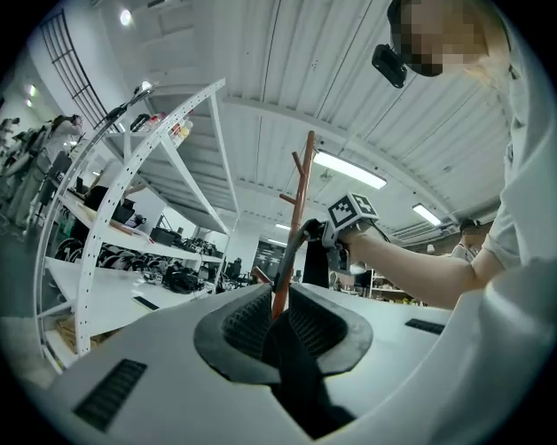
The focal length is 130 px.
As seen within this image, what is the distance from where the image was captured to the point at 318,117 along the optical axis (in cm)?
141.9

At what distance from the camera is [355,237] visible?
0.845 ft

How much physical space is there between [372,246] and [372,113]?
1.895 meters

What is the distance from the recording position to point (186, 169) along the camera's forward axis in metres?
0.613

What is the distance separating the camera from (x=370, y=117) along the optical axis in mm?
1195

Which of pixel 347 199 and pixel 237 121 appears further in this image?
pixel 237 121

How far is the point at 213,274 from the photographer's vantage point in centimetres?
242.4

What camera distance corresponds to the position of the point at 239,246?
17.087 feet

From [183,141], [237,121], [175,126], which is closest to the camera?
[175,126]

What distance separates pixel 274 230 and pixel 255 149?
11.107 feet

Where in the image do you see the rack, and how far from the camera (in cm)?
(297,215), 40.2 cm

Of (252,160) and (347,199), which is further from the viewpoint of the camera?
(252,160)

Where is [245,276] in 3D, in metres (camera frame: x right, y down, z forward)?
(-1.304, 2.110, 4.977)

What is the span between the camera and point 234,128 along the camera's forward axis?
1.809 meters

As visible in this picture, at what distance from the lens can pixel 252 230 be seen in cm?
540.2

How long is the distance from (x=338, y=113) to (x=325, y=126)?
24.0cm

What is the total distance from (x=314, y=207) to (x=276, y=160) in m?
1.605

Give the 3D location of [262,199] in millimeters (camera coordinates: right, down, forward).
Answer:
(-476, -656, 3823)
